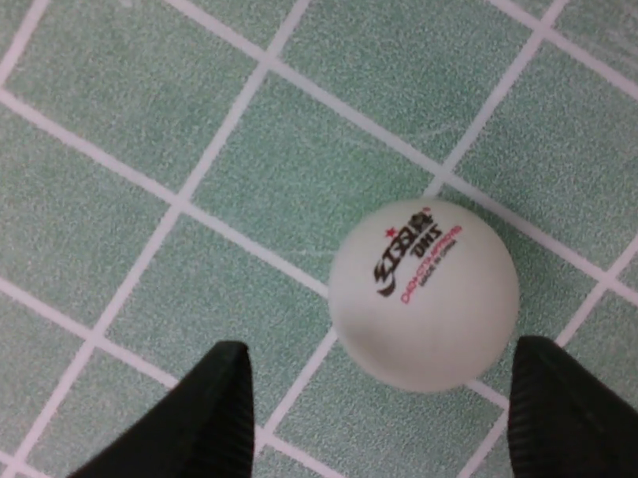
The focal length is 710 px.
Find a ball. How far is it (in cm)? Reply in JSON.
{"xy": [424, 276], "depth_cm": 13.5}
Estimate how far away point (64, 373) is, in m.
0.177
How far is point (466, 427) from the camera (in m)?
0.181
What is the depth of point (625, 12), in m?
0.164
